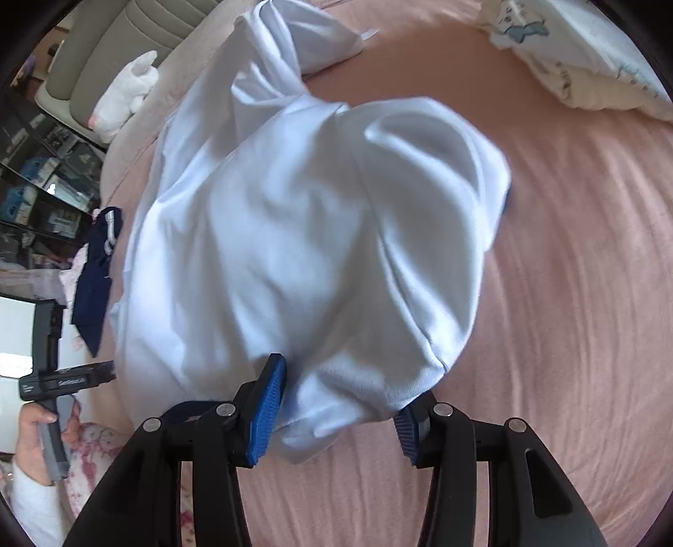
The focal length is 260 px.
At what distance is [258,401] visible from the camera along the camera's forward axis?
3.26 inches

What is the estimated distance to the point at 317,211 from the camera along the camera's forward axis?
0.381 ft

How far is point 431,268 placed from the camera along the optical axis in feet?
0.297

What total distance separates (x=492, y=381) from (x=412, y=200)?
0.285ft

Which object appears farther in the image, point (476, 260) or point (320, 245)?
point (320, 245)

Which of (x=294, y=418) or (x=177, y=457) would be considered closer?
(x=177, y=457)

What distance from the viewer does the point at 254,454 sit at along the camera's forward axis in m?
0.067

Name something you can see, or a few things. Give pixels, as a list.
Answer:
- patterned garment (589,55)
- navy garment (99,269)

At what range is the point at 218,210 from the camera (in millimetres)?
136

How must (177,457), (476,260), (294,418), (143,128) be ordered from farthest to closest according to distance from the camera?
(143,128), (294,418), (476,260), (177,457)

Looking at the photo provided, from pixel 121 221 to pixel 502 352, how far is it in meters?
0.566

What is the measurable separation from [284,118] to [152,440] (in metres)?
0.169

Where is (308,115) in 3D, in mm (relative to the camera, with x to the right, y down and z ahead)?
(-16, -102, 125)

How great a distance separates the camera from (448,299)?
0.288 feet

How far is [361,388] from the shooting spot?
0.093 m

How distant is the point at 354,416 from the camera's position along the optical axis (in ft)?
0.326

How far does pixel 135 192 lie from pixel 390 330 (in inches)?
19.73

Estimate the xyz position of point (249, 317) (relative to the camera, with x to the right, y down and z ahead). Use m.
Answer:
(-0.044, 0.013, 0.127)
